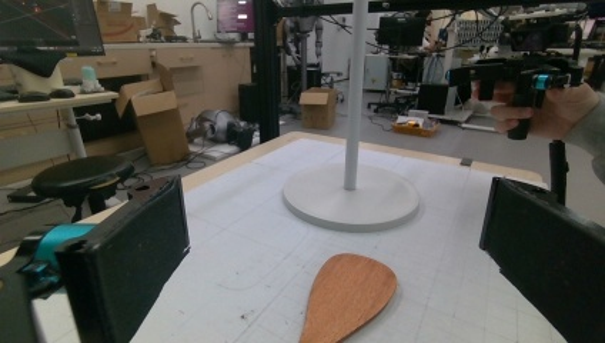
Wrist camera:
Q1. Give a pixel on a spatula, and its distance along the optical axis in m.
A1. (348, 296), 0.29 m

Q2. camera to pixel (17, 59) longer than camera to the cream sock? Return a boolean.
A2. No cream sock in this image

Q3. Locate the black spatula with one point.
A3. Black spatula not found

